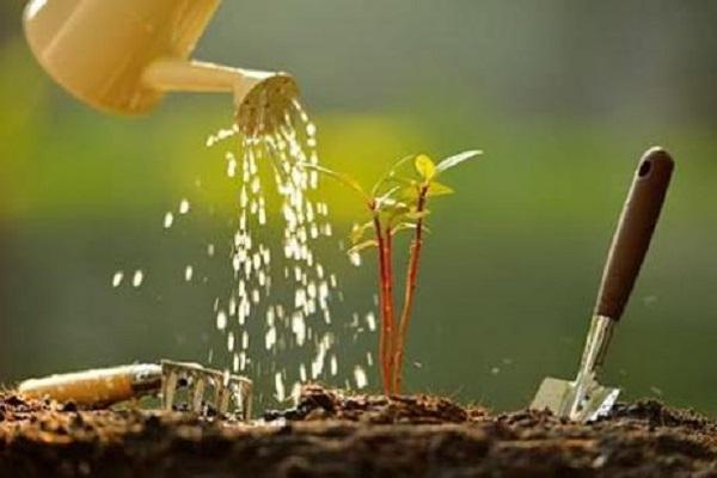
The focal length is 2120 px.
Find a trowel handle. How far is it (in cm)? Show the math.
Location: (633, 232)
Opposite edges: (606, 316), (661, 149)
Size in pixels = √((661 - 606)² + (316 - 149)²) = 176 px
Actual size ≈ 12.9 cm
Distance from the camera = focal length · actual size / size in pixels = 2120 · 12.9 / 176 = 155.4 cm
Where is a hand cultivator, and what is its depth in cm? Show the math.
Location: (147, 384)
Opposite edges: (20, 384), (250, 391)
Size in pixels = √((250 - 20)² + (391 - 384)²) = 230 px
Actual size ≈ 17.4 cm
Distance from the camera = focal length · actual size / size in pixels = 2120 · 17.4 / 230 = 160.4 cm
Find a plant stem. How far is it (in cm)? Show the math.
Location: (408, 293)
Opposite edges: (396, 393), (424, 185)
Size in pixels = √((424 - 396)² + (393 - 185)²) = 210 px
Actual size ≈ 16.4 cm
Distance from the camera = focal length · actual size / size in pixels = 2120 · 16.4 / 210 = 165.6 cm
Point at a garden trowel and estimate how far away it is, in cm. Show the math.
Location: (612, 294)
Opposite edges: (569, 416), (662, 151)
Size in pixels = √((662 - 569)² + (416 - 151)²) = 281 px
Actual size ≈ 20.8 cm
Distance from the camera = focal length · actual size / size in pixels = 2120 · 20.8 / 281 = 156.9 cm
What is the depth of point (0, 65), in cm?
238.9
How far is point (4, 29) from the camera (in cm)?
239.5
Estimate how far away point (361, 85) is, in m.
2.286
